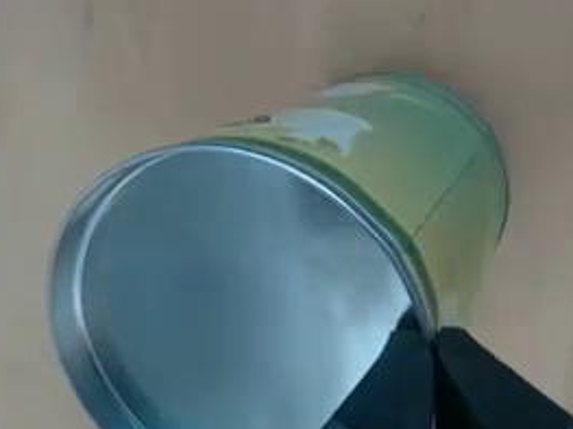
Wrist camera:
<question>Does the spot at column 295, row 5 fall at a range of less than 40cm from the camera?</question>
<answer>yes</answer>
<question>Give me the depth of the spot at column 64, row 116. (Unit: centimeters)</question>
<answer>~24.0cm</answer>
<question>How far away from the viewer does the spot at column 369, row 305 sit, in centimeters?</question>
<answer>~12.4cm</answer>
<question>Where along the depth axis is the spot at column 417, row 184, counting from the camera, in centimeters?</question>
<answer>~12.2cm</answer>
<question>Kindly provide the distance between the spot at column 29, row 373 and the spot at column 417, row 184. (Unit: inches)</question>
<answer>~9.0in</answer>
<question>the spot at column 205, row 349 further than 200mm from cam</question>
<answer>no</answer>
